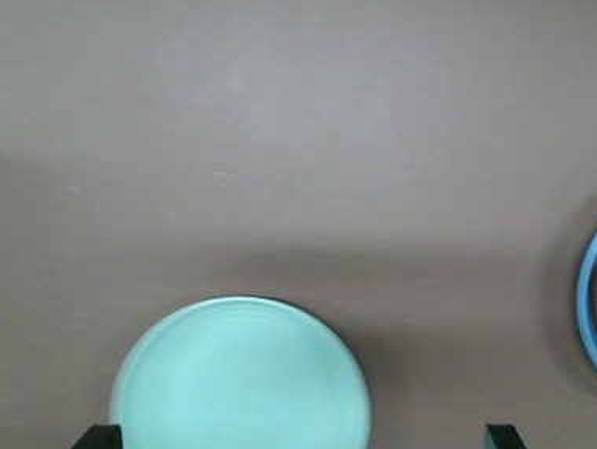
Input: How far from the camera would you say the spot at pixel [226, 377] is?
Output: 51.0 centimetres
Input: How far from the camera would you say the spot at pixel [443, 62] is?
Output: 47.8 centimetres
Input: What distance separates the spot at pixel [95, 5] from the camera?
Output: 48.6 centimetres
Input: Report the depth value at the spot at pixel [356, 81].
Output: 48.3 centimetres
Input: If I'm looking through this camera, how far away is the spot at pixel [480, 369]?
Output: 50.5 centimetres
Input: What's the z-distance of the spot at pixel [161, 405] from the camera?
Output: 51.4 centimetres
